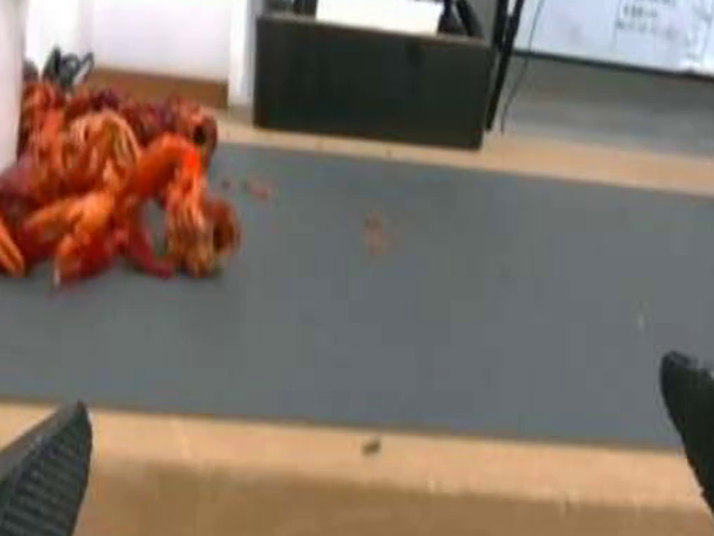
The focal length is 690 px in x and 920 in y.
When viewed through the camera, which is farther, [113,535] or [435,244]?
[435,244]

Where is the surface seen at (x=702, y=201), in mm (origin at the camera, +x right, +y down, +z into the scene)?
(288, -41, 596)

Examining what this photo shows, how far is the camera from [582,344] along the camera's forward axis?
27.8 cm

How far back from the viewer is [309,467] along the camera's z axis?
0.181 metres

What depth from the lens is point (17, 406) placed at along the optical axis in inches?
7.40

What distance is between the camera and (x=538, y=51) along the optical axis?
109.23 inches

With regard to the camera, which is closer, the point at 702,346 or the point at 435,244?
the point at 702,346

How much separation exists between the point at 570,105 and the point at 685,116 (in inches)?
20.05

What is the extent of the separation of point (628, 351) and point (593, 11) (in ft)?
8.918

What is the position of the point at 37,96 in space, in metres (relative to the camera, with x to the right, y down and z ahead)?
(-0.229, -0.092, 0.487)

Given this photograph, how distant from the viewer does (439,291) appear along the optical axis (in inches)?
12.24

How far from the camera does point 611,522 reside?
0.188 meters

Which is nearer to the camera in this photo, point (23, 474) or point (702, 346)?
point (23, 474)

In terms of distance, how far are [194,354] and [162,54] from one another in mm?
596

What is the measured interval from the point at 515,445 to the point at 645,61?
291.1 cm

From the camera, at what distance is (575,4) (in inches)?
108.27

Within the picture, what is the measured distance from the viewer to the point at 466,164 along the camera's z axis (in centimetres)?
61.6

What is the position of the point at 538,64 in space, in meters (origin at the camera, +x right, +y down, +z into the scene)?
(0.751, -0.630, 2.968)

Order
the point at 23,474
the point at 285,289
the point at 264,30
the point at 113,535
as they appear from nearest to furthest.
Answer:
the point at 23,474, the point at 113,535, the point at 285,289, the point at 264,30

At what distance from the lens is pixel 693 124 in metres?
3.104

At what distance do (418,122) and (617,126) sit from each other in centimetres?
264.2

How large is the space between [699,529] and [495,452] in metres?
0.056

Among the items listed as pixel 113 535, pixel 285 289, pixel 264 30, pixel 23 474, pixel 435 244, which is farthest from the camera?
pixel 264 30
